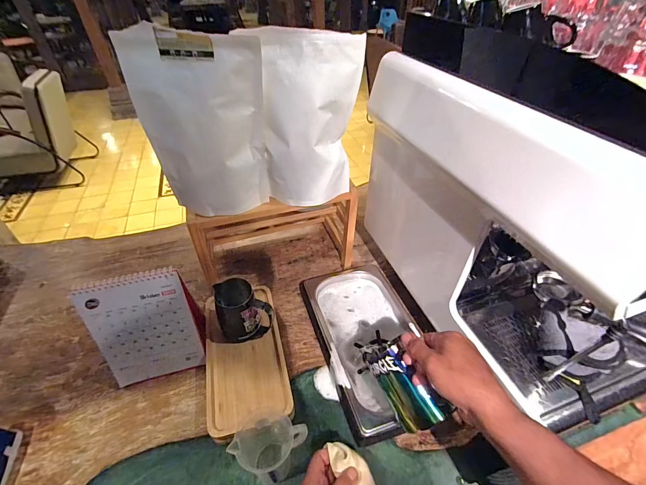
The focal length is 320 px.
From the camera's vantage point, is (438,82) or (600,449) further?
(600,449)

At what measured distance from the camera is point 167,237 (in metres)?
0.903

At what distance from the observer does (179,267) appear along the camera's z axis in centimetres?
79.7

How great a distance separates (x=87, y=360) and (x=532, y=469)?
28.82 inches

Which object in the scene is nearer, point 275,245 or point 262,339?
point 262,339

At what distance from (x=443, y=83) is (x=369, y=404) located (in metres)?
0.511

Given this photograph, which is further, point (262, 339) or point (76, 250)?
point (76, 250)

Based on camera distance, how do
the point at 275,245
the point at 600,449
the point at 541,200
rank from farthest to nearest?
the point at 275,245 > the point at 600,449 > the point at 541,200

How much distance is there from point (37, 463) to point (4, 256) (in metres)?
0.641

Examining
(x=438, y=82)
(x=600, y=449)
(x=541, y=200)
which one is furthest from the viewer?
(x=600, y=449)

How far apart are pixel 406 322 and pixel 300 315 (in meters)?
0.224

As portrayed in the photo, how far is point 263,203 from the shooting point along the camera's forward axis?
0.621m

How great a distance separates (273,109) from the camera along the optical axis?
1.638 ft

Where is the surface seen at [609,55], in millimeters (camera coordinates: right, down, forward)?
(318, -207, 350)

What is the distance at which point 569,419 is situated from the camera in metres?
0.411

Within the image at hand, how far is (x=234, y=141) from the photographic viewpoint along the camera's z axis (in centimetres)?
51.6

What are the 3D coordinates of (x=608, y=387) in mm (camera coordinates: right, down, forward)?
(395, 200, 437)

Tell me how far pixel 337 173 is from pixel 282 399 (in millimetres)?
410

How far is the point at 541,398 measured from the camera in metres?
0.426

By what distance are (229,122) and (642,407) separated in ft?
2.786

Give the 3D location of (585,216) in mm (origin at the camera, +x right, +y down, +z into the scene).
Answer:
(312, -31, 376)

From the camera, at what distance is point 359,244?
0.865m

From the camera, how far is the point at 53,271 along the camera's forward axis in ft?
2.653
